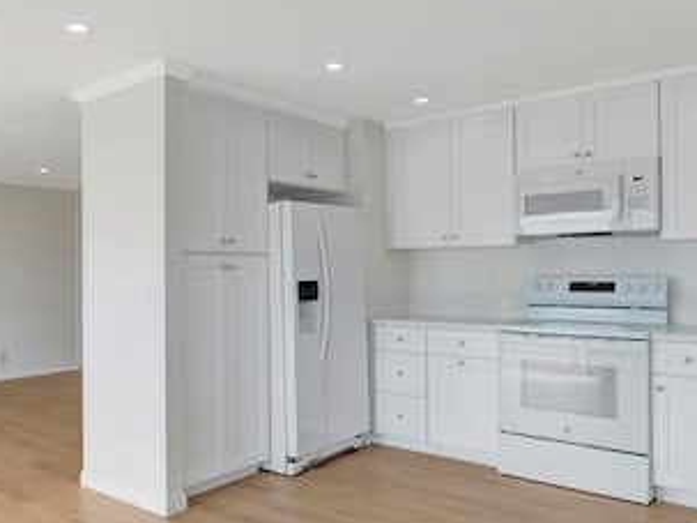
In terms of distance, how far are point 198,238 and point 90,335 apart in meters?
0.87

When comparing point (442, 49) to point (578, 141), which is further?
point (578, 141)

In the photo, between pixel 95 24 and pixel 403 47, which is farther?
pixel 403 47

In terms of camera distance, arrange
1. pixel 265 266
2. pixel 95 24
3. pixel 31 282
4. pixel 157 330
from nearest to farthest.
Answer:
pixel 95 24
pixel 157 330
pixel 265 266
pixel 31 282

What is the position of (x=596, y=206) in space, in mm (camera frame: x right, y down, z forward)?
(1390, -316, 4199)

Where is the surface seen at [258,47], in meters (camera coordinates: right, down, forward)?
(-0.45, -1.03, 3.11)

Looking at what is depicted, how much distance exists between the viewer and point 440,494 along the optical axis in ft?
12.4

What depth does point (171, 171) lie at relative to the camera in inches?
128

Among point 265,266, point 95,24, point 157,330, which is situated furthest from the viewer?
point 265,266

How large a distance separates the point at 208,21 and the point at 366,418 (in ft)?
9.81

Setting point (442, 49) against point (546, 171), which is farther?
point (546, 171)

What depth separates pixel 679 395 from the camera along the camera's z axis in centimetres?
379

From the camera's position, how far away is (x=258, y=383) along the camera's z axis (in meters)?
3.93

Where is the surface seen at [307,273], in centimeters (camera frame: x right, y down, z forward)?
(-29, 8, 412)

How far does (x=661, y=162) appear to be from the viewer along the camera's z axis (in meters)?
4.14

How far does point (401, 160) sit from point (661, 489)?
2.61m

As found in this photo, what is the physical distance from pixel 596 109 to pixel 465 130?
31.3 inches

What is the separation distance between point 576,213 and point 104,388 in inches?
118

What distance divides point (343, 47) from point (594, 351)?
2.16m

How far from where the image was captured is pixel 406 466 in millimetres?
4274

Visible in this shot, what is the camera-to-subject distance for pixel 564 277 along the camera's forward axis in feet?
15.1

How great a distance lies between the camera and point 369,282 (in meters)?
4.77

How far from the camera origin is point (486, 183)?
463cm
